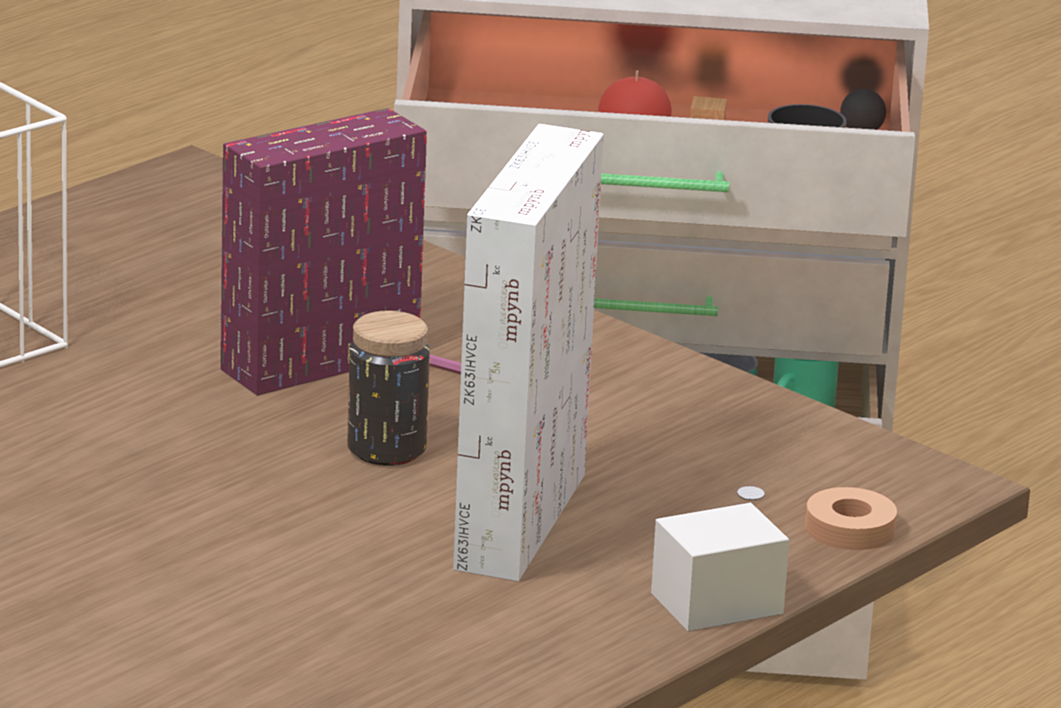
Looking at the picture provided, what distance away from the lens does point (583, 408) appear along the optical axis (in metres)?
3.191

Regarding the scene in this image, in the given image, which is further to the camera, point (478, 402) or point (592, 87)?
point (592, 87)

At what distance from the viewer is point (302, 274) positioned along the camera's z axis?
331.9 cm

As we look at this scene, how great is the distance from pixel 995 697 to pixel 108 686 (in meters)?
1.547

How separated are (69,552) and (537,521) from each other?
363 millimetres

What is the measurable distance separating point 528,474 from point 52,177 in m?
2.445

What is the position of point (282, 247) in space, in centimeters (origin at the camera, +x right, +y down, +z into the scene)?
(-20.5, -8.8, 329.5)

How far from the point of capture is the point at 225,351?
336.7 cm

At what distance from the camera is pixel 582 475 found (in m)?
3.223

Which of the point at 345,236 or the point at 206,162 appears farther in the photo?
the point at 206,162

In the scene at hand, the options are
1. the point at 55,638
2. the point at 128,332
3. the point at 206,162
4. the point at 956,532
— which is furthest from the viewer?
the point at 206,162

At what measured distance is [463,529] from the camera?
120.44 inches

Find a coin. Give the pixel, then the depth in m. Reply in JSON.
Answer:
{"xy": [750, 493], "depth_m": 3.212}

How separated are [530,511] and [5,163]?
248.4 centimetres

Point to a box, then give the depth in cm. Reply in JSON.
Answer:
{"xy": [317, 243], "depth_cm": 331.6}

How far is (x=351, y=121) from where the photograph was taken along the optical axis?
10.987ft

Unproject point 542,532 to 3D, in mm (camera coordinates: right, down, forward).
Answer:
(9, 140, 3117)

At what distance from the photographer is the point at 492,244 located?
295.4 cm

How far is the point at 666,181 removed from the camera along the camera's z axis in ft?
12.979
